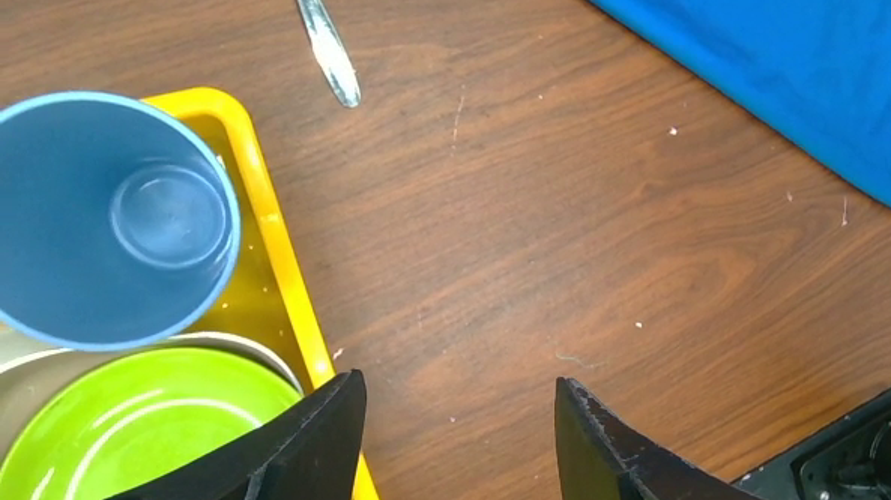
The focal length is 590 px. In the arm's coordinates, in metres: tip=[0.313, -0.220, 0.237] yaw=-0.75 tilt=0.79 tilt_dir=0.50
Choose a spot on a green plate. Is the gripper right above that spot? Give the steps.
Green plate: pixel (144, 413)
Where the gripper would land: (360, 295)
Gap right in the image ≈ -0.107 m
Gap up in the image ≈ -0.046 m
Image right, in the arm's axes = (cos(yaw), sin(yaw)) = (cos(-0.75), sin(-0.75)) = (0.732, -0.682)
Image up, in the arm's axes = (-sin(yaw), cos(yaw)) = (0.682, 0.732)
Move = gap right × image right + gap up × image up = -0.107 × (0.732, -0.682) + (-0.046) × (0.682, 0.732) = (-0.110, 0.039) m
Goal = tip + move = (0.313, -0.220) + (-0.110, 0.039) = (0.203, -0.181) m
Distance to move = √((-0.110)² + 0.039²) = 0.117 m
Lined up (within 0.02 m)? 0.117 ≥ 0.02, so no
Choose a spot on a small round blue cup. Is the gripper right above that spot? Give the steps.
Small round blue cup: pixel (122, 210)
Where the gripper would land: (360, 295)
Gap right in the image ≈ -0.124 m
Gap up in the image ≈ 0.048 m
Image right, in the arm's axes = (cos(yaw), sin(yaw)) = (cos(-0.75), sin(-0.75)) = (0.732, -0.682)
Image up, in the arm's axes = (-sin(yaw), cos(yaw)) = (0.682, 0.732)
Move = gap right × image right + gap up × image up = -0.124 × (0.732, -0.682) + 0.048 × (0.682, 0.732) = (-0.058, 0.120) m
Goal = tip + move = (0.313, -0.220) + (-0.058, 0.120) = (0.255, -0.100) m
Distance to move = √((-0.058)² + 0.120²) = 0.133 m
Lined up (within 0.02 m)? 0.133 ≥ 0.02, so no
